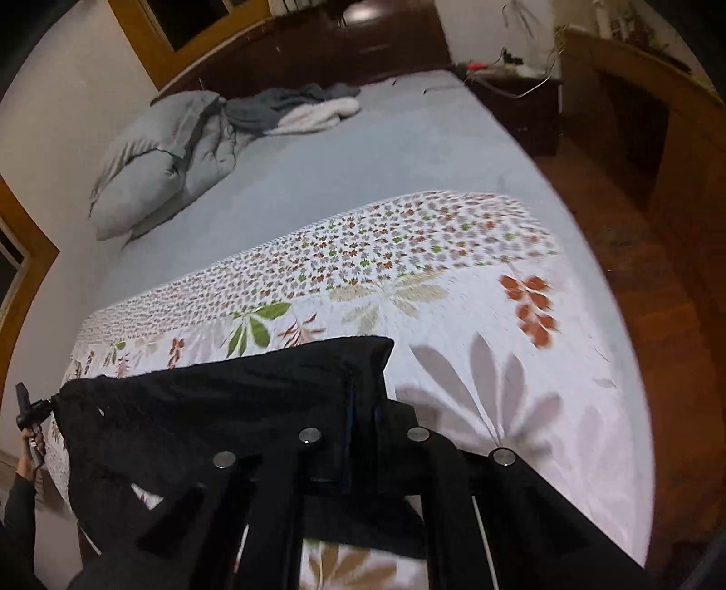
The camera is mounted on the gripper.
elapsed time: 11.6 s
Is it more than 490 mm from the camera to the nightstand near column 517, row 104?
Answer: Yes
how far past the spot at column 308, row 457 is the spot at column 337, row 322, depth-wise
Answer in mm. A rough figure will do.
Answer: 277
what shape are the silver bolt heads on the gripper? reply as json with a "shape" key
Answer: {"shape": "round"}
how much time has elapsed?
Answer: 11.6 s
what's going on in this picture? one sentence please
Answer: a gripper is over a bed with a leaf-patterned cover and a black piece of clothing spread on it, while a hand at the left edge holds another dark device near the cloth.
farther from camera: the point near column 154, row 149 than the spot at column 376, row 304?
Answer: Yes
